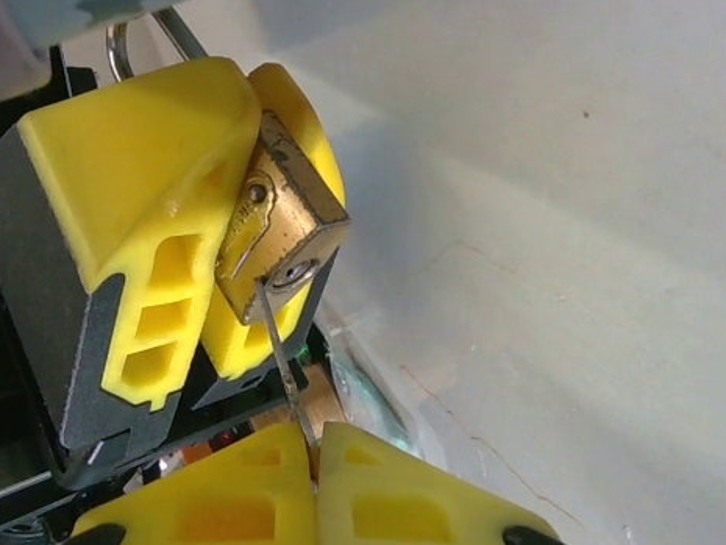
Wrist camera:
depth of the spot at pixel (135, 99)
about 0.094 meters
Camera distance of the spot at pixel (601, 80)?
about 0.075 meters
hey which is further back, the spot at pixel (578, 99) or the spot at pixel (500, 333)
the spot at pixel (500, 333)
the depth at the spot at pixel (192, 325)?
about 0.111 meters
